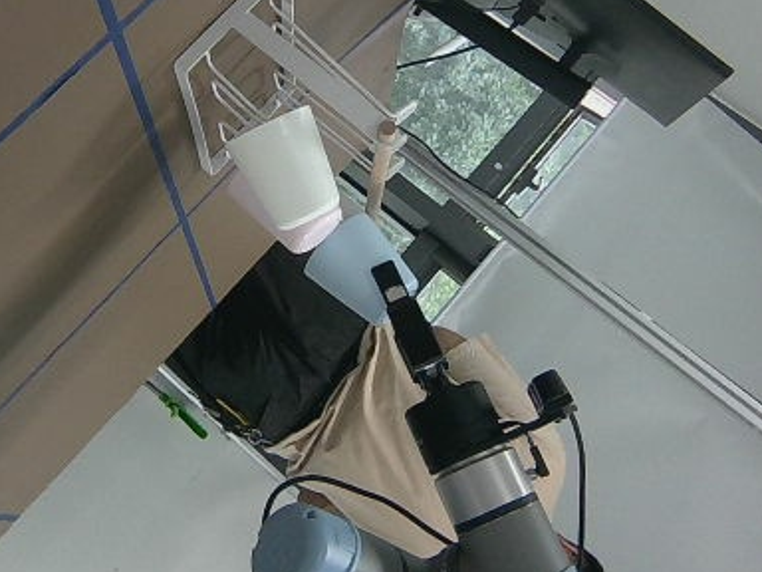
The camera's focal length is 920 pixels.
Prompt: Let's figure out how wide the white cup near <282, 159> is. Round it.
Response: about 6cm

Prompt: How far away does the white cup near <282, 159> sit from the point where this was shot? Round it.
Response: about 71cm

